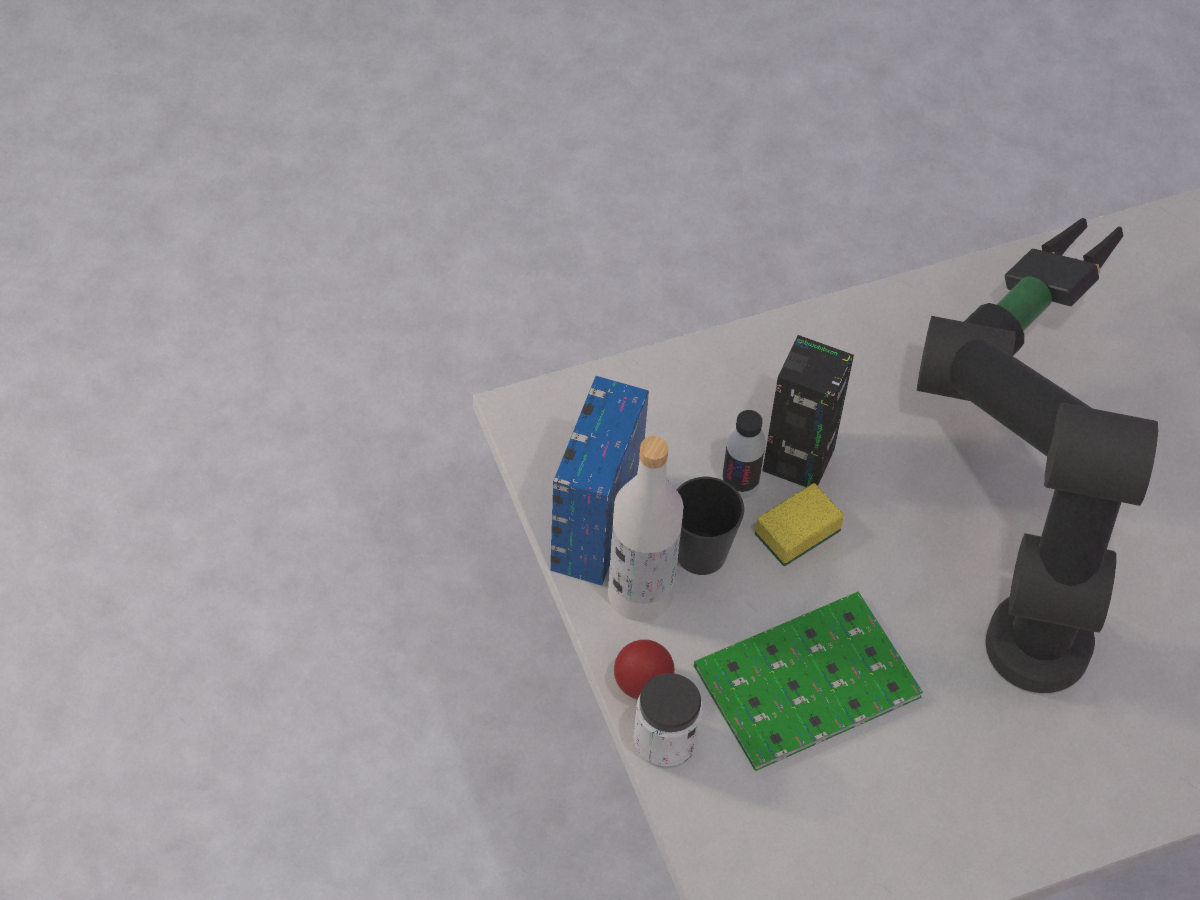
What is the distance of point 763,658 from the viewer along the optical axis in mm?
2731

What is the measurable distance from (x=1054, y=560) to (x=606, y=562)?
517 millimetres

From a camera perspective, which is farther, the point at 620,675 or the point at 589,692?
the point at 589,692

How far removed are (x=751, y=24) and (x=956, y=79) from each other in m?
0.365

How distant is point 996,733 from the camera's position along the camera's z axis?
2702 mm

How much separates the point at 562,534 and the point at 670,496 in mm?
178

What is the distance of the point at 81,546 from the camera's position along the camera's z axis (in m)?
3.503

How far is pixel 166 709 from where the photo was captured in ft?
11.021

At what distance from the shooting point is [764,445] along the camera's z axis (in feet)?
9.183

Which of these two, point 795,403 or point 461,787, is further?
point 461,787

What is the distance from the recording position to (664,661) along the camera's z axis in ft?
8.758

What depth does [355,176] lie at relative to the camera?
3915 mm

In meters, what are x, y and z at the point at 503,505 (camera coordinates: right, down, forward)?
(-0.143, 0.083, 3.568)

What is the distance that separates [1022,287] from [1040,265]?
59 millimetres

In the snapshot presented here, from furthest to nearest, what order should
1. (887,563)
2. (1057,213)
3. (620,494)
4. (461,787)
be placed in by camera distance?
(1057,213)
(461,787)
(887,563)
(620,494)

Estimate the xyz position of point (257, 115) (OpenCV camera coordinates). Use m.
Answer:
(-0.568, -0.555, 3.982)

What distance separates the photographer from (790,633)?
9.025ft
